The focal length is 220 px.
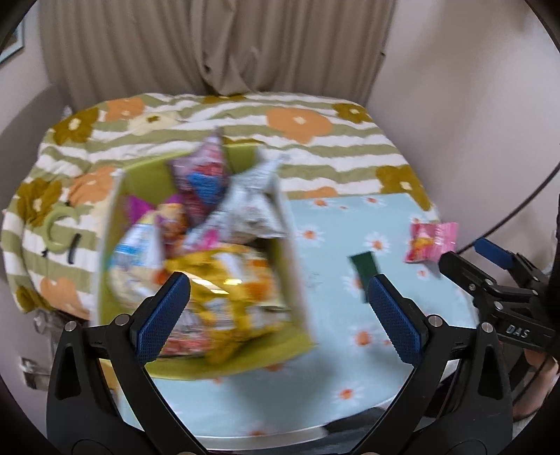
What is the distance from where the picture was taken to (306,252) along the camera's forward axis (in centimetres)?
37.1

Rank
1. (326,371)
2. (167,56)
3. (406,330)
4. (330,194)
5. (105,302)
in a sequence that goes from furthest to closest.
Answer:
(167,56) → (330,194) → (326,371) → (105,302) → (406,330)

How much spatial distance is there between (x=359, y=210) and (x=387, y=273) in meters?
0.152

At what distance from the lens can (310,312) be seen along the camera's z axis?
0.202 metres

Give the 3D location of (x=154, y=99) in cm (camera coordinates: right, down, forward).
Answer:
(-70.8, -65.5, 91.4)

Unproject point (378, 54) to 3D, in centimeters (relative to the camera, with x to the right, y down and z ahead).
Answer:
(61.3, -101.2, 95.0)

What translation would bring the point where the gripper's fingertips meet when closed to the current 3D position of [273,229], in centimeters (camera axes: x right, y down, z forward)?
(-0.8, -2.0, 11.2)

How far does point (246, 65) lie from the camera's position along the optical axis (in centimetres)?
98.6

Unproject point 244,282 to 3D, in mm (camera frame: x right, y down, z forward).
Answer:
(-36, 67, 206)

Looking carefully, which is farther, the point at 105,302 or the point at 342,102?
the point at 342,102

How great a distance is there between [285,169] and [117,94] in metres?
1.192

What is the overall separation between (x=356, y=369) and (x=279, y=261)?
21.8 centimetres

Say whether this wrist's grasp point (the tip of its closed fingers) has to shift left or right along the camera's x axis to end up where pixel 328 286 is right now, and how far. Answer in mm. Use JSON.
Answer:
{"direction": "right", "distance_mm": 79}

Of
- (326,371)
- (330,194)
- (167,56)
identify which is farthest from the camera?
(167,56)

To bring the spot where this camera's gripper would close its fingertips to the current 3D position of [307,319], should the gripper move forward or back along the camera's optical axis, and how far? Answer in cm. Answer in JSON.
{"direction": "forward", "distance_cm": 6.8}

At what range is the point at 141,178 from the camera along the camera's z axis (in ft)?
0.980

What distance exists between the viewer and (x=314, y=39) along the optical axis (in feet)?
3.069

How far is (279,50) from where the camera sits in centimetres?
96.8

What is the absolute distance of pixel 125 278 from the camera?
0.606ft

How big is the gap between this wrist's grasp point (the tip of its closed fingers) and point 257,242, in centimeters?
18.8

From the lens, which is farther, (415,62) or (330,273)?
(415,62)

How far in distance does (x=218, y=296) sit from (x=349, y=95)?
4.964ft

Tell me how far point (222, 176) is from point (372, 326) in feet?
1.103

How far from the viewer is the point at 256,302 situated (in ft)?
0.690

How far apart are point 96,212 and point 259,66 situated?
42.47 inches

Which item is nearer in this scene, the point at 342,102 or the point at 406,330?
the point at 406,330

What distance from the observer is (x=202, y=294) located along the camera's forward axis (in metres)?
0.187
